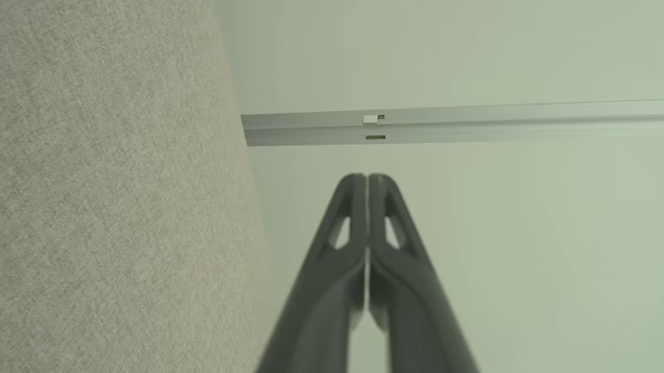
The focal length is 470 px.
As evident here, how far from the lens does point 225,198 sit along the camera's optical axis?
0.398 metres

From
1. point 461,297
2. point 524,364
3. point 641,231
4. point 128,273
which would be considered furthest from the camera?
point 524,364

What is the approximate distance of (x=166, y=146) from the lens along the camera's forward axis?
11.73 inches

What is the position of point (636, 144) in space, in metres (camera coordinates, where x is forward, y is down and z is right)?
(0.758, -0.071, 0.515)

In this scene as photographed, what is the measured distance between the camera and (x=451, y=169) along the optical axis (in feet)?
2.730

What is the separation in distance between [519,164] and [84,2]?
0.745 m

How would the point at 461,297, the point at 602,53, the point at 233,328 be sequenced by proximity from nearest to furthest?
the point at 233,328 → the point at 602,53 → the point at 461,297

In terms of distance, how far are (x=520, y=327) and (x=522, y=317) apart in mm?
32

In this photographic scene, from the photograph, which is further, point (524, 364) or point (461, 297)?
point (524, 364)

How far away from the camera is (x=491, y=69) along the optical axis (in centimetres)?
71.8

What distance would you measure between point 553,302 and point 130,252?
95.5 centimetres

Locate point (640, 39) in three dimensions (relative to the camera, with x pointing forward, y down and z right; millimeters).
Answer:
(659, -219, 460)

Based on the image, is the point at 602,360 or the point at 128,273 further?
the point at 602,360

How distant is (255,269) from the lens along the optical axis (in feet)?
1.595

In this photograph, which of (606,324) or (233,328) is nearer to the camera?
(233,328)

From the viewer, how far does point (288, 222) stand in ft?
3.086

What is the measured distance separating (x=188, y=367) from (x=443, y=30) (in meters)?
0.580

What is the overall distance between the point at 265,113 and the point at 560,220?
583 mm

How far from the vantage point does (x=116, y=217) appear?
0.813 feet

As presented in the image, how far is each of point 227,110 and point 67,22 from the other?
20.4cm

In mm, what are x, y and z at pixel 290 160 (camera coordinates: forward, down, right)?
(861, -49, -76)

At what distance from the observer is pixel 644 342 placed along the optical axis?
3.350 feet

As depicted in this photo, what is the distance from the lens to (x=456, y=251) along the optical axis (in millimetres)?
937
